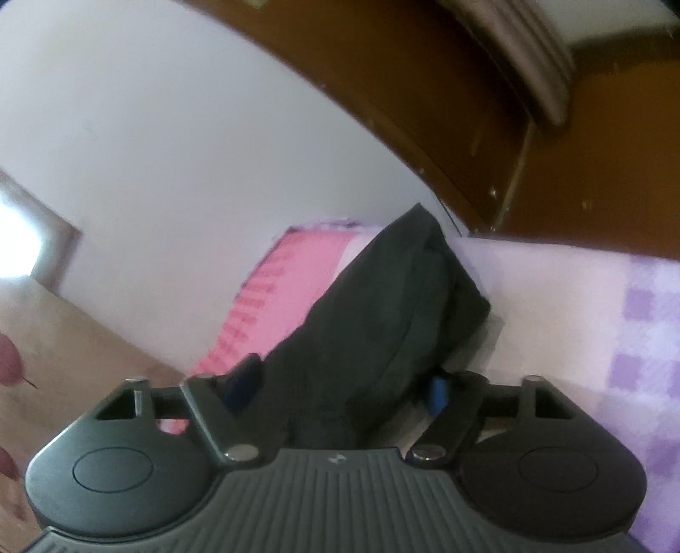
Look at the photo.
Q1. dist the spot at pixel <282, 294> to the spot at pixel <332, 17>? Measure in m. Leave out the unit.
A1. 0.708

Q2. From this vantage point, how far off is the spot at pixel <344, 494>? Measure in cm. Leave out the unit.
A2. 4.5

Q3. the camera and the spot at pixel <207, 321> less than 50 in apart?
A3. Yep

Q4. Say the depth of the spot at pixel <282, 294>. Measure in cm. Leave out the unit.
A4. 38.1

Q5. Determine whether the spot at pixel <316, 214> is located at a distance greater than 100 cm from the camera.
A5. Nope

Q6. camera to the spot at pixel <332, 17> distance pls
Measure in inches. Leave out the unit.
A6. 23.1

